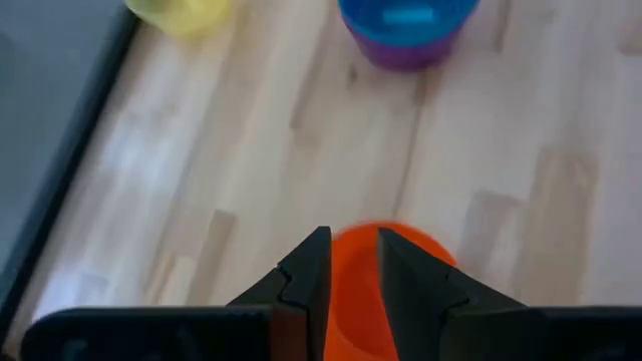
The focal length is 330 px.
> The point at (406, 261) — depth? No need to be exact. Say it as you would aloud.
Eight centimetres
> Can you tell how far the point at (308, 212) is from the camera? No need to be exact. Say it as you would aloud.
Thirty centimetres
> In the actual world, the point at (349, 53) is how far from the point at (162, 230)? No need to be exact. Say it as you would aloud.
Twenty-six centimetres
> Distance from the point at (406, 261) to the point at (308, 212)? No need to be exact. Say it as you would aloud.
Twenty-three centimetres
> Tell me if the point at (349, 53) is nearer to the camera than 69 centimetres. Write 1 for yes and 0 for no.
1
> From this vantage point, how far off is the point at (546, 27)? No need to be exact. Say it as you would aloud.
Twenty-nine centimetres
> What depth would a depth sensor at the camera report for the point at (618, 218)? No need to be exact. Say it as you would aloud.
Twenty-five centimetres
